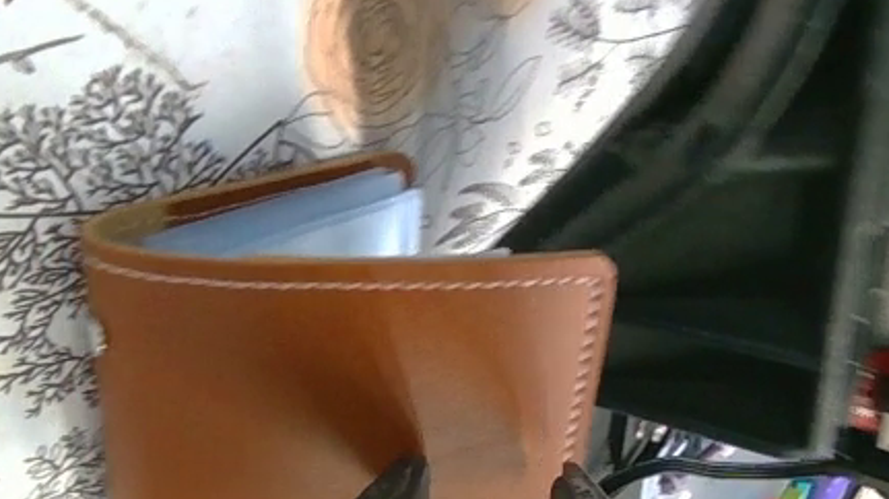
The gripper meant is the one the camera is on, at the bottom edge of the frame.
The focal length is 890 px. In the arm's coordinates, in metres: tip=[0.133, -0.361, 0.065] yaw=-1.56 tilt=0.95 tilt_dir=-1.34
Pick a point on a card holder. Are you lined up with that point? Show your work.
Card holder: pixel (295, 368)
Spot straight below the gripper: (477, 473)
Offset right in the image ≈ -0.016 m
Offset up in the image ≈ 0.023 m
Image right, in the arm's axes = (cos(yaw), sin(yaw)) = (cos(-1.56), sin(-1.56)) = (0.011, -1.000)
Image up, in the arm's axes = (-sin(yaw), cos(yaw)) = (1.000, 0.011)
Move = offset right · image right + offset up · image up = -0.016 · (0.011, -1.000) + 0.023 · (1.000, 0.011) = (0.023, 0.016) m
Target = tip + move = (0.133, -0.361) + (0.023, 0.016) = (0.156, -0.345) m
Distance to move = √(0.023² + 0.016²) = 0.028 m
Lined up (within 0.02 m)? 0.028 ≥ 0.02, so no
